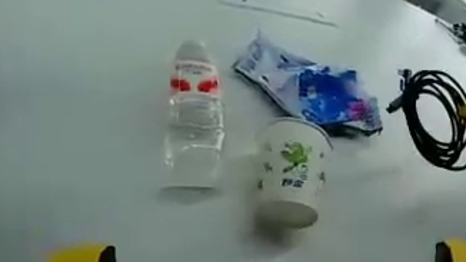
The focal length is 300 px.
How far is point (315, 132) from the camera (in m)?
0.271
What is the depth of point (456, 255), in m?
0.089
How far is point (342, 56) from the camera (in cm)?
56.1
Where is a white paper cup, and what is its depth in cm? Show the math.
Pixel: (298, 148)
Edge pixels: (257, 166), (325, 180)
Size in pixels = √((325 - 257)² + (180 - 166)²) = 69 px
Physical size ≈ 5.7 cm
Distance from the camera = focal length × physical size / size in pixels = 300 × 5.7 / 69 = 24.8 cm
